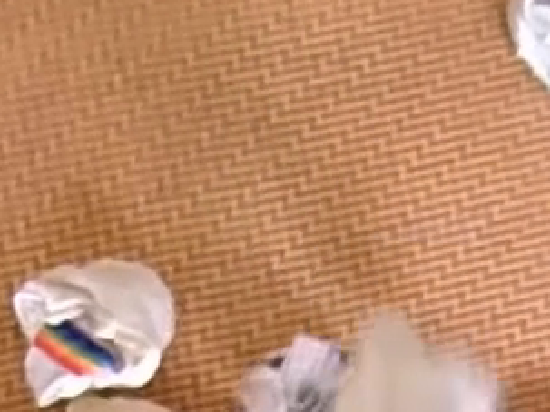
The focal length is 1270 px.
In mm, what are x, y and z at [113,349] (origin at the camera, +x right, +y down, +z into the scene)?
(-66, 59, 529)

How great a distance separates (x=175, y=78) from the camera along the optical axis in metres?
0.578

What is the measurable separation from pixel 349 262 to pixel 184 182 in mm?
82

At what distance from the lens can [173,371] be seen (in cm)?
56.1

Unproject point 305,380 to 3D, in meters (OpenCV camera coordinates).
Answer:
(0.013, 0.074, 0.534)

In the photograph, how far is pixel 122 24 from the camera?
581mm

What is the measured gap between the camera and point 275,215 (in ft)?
1.880

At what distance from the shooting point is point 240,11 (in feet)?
1.917

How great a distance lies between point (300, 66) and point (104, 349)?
15.6 centimetres

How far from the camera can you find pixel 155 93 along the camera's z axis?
577mm

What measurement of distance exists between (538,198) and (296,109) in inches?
4.64

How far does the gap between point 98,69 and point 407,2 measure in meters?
0.143

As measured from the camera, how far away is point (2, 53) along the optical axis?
22.81 inches

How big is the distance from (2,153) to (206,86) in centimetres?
9.3

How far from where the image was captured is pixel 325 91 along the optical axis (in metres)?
0.580

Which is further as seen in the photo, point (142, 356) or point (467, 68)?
point (467, 68)

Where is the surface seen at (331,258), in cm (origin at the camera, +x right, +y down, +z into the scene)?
(2.5, 2.4, 57.1)

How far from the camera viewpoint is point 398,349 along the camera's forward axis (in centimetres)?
49.0

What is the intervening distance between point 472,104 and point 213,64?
12.0 centimetres
